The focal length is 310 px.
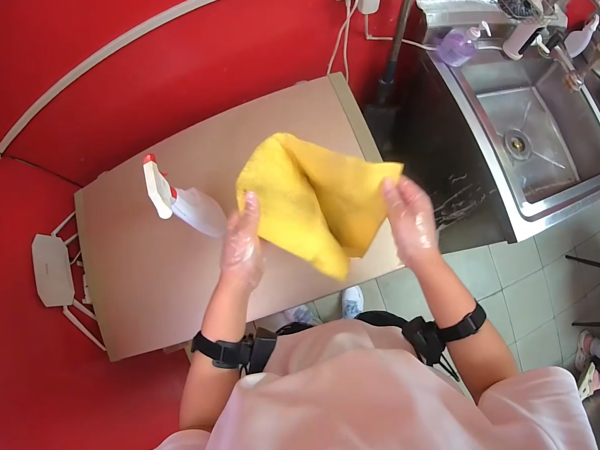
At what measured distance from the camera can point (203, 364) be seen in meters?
0.33

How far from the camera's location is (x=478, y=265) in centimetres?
126.5

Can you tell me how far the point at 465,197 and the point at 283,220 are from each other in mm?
617

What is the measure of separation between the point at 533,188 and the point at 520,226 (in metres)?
0.32

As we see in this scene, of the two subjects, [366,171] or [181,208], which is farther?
[181,208]

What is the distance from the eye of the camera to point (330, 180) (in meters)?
0.39

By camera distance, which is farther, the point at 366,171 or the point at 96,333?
the point at 96,333

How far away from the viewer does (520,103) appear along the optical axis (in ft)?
2.61

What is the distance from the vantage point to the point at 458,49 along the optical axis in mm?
582

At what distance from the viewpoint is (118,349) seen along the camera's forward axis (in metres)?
0.62

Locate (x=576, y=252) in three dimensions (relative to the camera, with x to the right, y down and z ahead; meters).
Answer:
(1.553, 0.132, 1.202)

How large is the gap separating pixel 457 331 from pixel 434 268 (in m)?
0.09

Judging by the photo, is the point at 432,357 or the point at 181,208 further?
the point at 181,208

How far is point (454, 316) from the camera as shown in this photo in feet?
1.08

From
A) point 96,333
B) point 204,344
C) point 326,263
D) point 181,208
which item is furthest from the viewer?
point 96,333

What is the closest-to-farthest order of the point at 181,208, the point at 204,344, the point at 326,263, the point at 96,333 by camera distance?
the point at 204,344 < the point at 326,263 < the point at 181,208 < the point at 96,333

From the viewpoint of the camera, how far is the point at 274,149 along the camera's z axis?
0.37 metres

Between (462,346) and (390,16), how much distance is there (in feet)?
2.46

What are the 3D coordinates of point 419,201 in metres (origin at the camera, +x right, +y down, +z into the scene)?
(0.140, -0.029, 0.341)

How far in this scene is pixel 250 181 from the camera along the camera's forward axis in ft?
1.21

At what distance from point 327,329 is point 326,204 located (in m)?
0.21

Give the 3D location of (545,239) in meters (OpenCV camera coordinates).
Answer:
(1.272, 0.056, 1.215)

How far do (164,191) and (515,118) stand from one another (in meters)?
1.03
